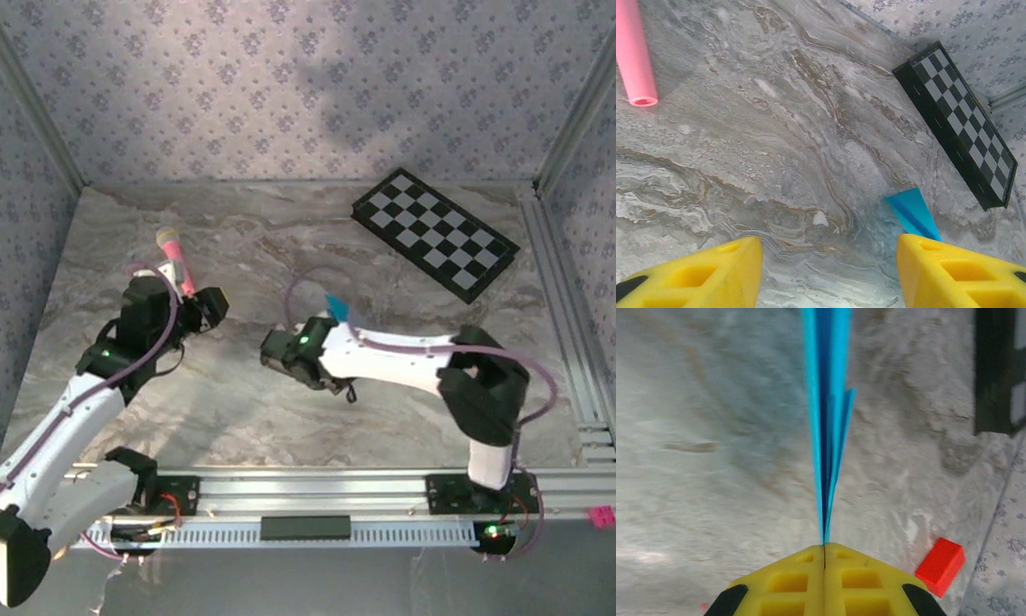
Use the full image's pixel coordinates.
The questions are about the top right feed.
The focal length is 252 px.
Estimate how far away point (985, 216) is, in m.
0.525
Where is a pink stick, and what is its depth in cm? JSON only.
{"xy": [635, 52], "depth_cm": 22.5}
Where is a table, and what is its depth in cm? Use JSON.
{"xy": [776, 128], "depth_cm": 31.4}
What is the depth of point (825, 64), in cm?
40.2
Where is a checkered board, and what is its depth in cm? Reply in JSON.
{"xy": [962, 123], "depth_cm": 51.7}
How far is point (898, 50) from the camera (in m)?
0.551
